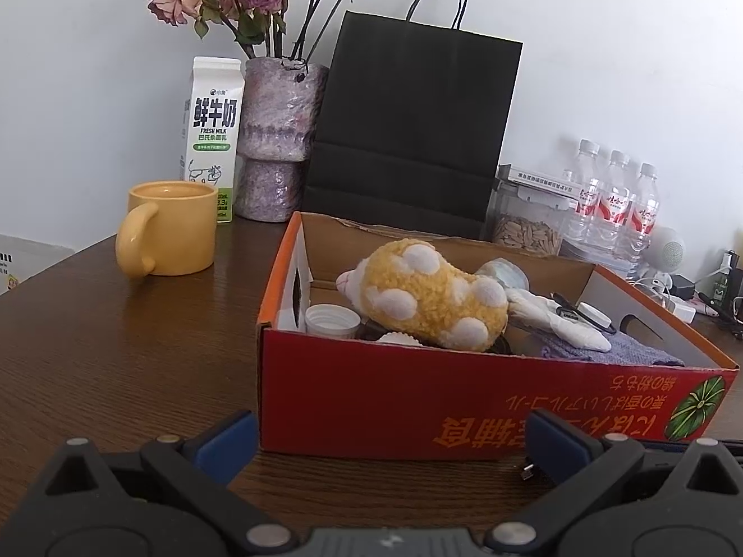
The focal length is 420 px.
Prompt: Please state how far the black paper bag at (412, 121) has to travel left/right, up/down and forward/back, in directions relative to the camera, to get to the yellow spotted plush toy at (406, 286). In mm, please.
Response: 18 mm to the left, 240 mm down and 271 mm back

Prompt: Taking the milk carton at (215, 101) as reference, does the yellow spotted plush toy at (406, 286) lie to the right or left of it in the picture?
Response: right

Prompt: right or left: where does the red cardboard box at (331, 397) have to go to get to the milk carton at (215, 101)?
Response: left

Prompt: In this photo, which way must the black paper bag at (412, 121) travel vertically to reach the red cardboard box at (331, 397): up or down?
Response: down

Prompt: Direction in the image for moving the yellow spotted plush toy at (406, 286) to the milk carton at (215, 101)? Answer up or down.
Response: up

